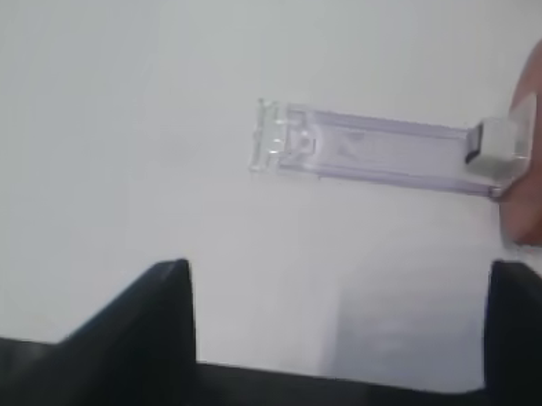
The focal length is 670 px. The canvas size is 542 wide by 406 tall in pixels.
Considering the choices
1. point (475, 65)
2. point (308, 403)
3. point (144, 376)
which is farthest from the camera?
point (475, 65)

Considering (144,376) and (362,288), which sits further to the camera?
(362,288)

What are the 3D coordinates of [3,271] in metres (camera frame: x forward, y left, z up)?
(0.346, 0.127, -0.032)

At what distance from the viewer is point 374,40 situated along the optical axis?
356 mm

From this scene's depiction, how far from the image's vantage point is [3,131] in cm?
36.0

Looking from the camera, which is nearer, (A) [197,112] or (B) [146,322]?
(B) [146,322]

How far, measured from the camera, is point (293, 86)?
1.161 ft

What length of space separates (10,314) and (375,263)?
0.573ft

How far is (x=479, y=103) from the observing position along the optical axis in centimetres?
34.7

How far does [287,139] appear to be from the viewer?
0.349 m

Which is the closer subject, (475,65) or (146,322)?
(146,322)

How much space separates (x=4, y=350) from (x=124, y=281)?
60 mm

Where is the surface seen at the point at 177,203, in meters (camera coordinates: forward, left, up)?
(0.346, 0.047, 0.000)

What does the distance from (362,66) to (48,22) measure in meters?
0.169

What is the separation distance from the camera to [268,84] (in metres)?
0.355

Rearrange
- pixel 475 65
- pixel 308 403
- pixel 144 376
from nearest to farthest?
pixel 144 376, pixel 308 403, pixel 475 65

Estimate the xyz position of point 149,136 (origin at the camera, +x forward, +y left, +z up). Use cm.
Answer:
(35.4, 6.2, 3.4)

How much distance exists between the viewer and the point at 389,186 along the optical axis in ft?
1.120

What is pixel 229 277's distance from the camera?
0.338 meters

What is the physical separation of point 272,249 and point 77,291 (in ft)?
0.309

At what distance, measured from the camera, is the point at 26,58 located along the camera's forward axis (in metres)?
0.366

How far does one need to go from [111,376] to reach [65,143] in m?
0.288
